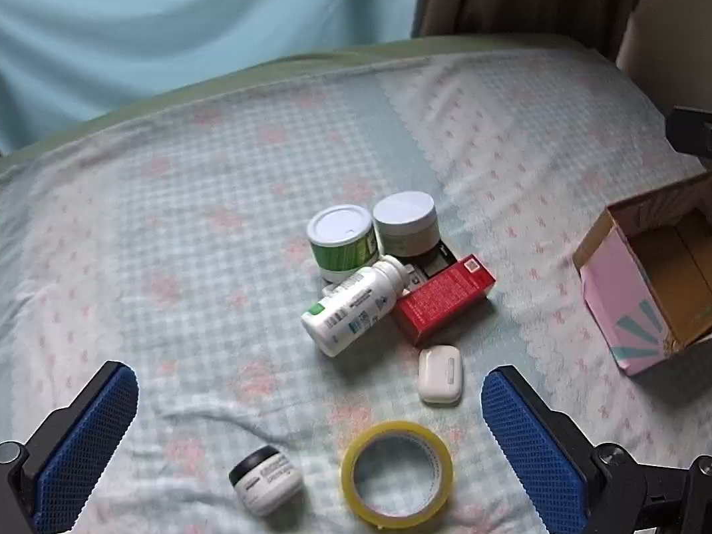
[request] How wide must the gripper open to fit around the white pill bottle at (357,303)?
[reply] approximately 48 mm
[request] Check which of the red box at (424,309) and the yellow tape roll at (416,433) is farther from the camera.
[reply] the red box
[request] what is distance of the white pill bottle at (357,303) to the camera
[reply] approximately 368 mm
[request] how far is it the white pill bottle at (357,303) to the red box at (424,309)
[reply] approximately 70 mm
